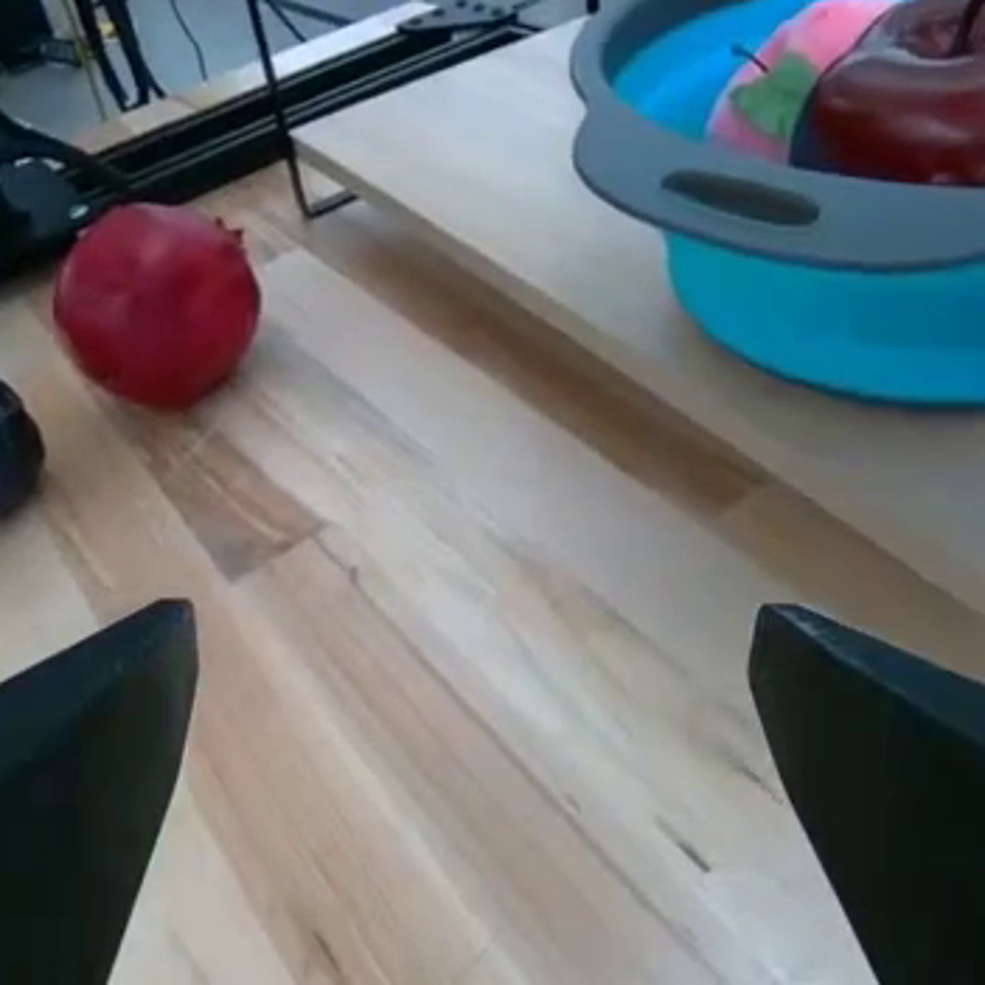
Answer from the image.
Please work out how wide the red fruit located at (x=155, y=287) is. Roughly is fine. It's about 7 cm across.
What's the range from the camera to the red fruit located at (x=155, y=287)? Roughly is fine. Around 35 cm.
